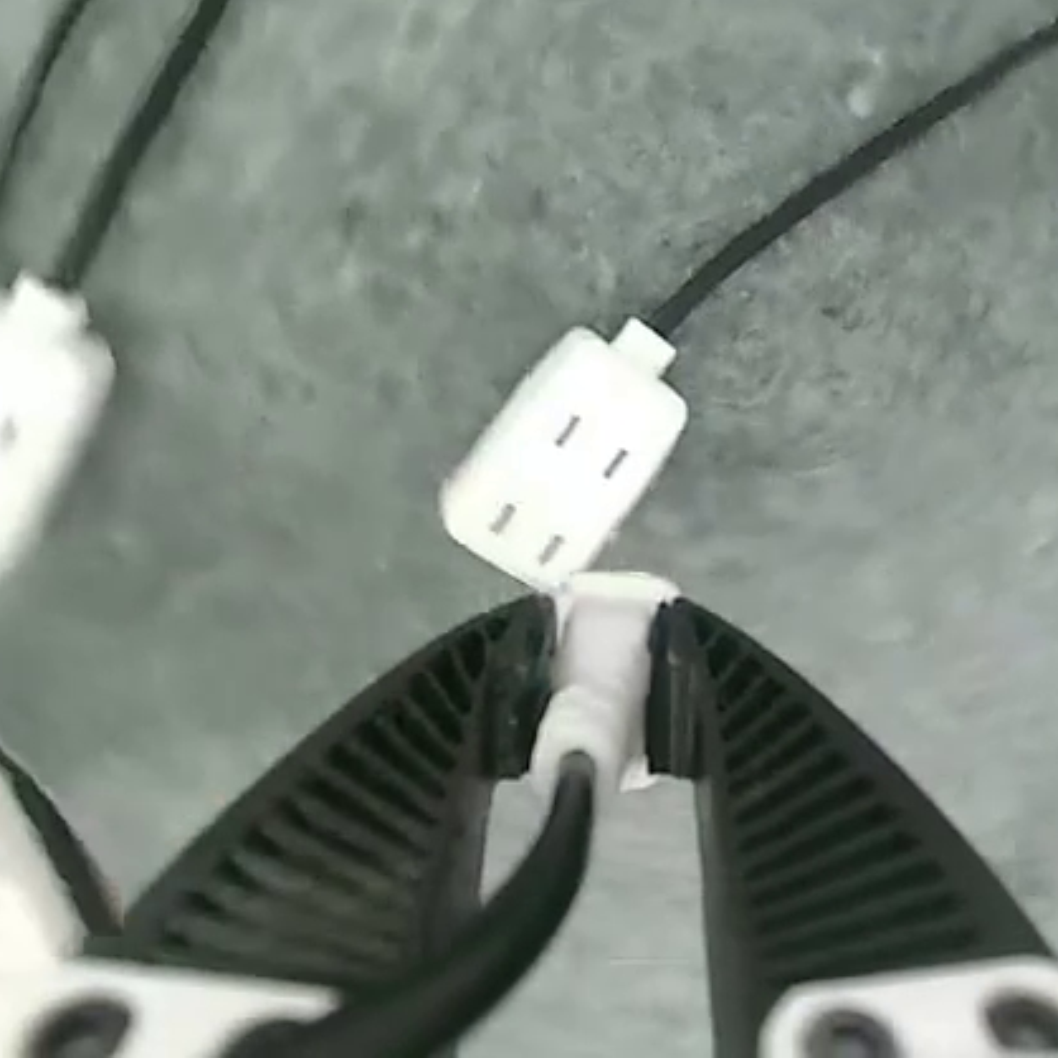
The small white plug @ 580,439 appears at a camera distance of 23 cm.
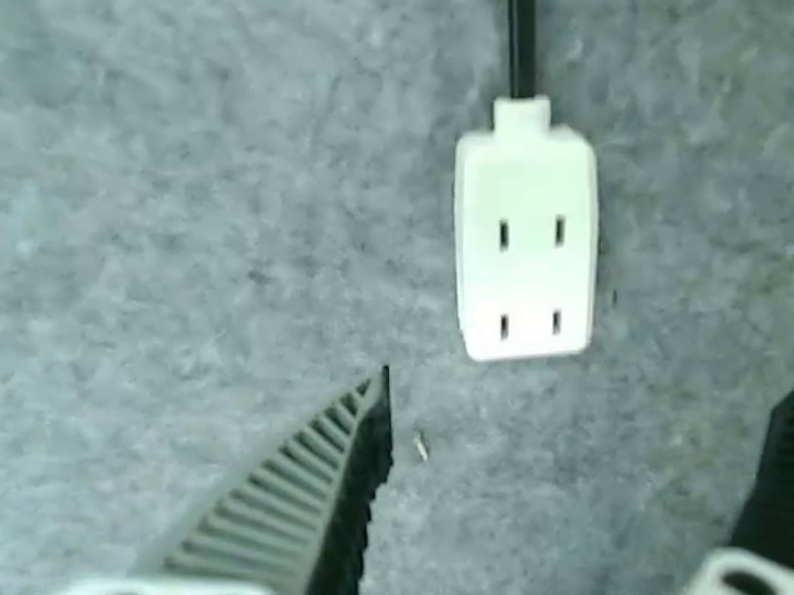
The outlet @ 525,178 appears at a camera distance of 13 cm.
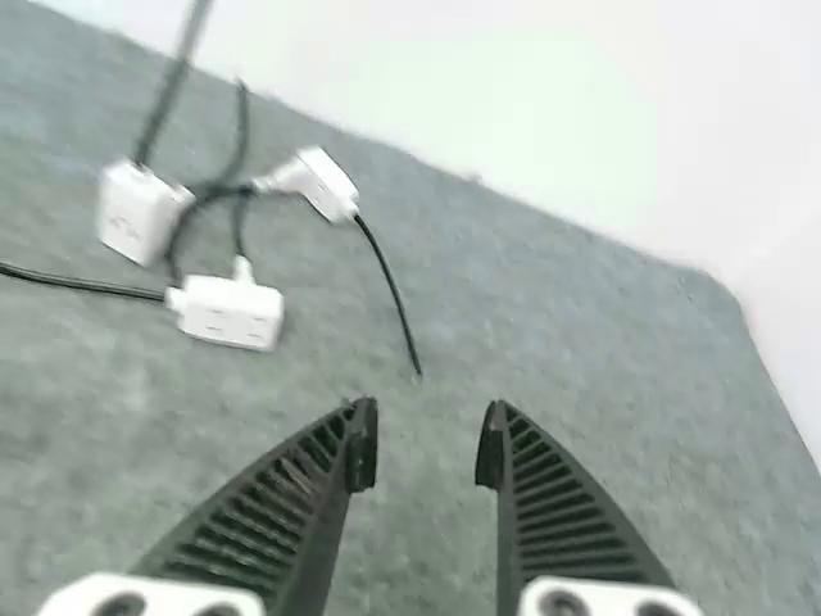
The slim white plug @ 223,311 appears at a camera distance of 30 cm.
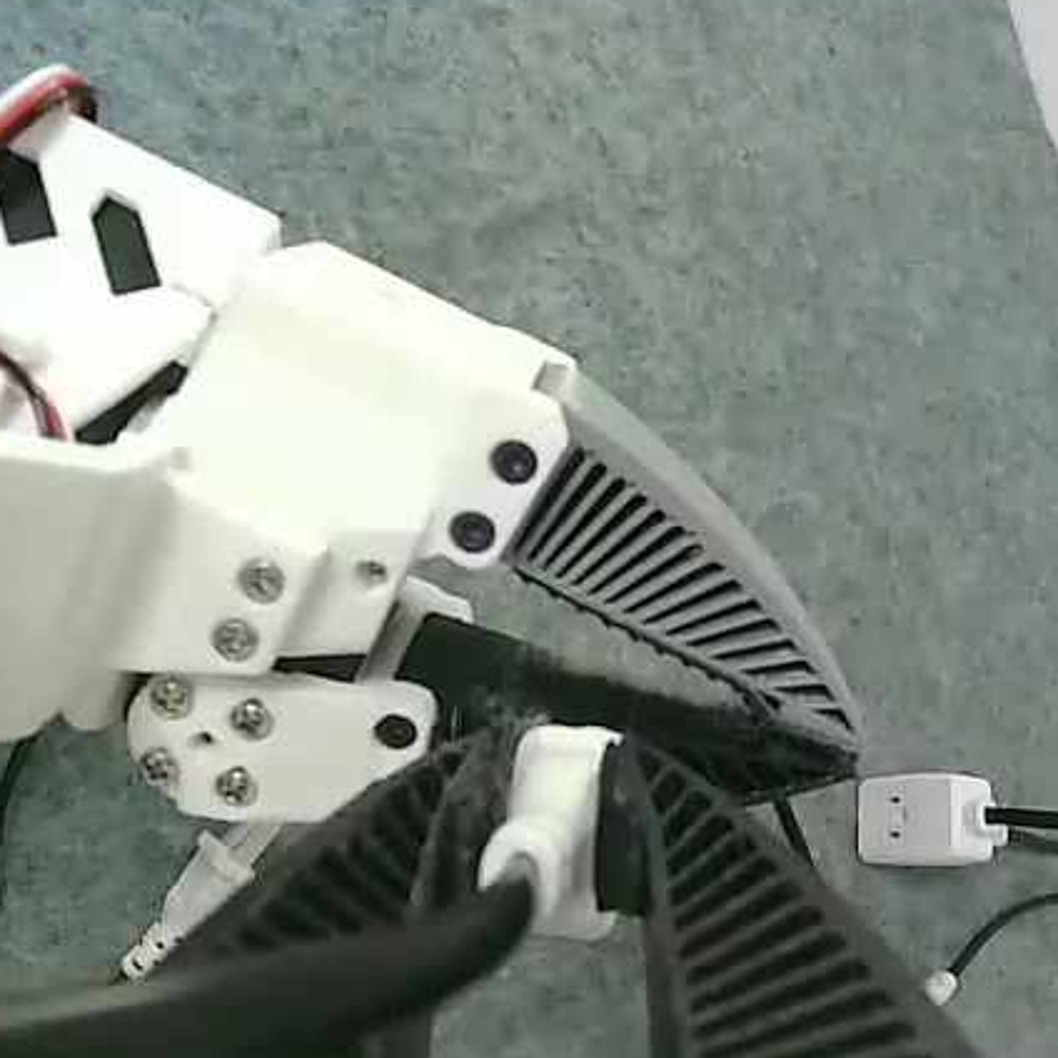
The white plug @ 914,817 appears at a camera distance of 38 cm.
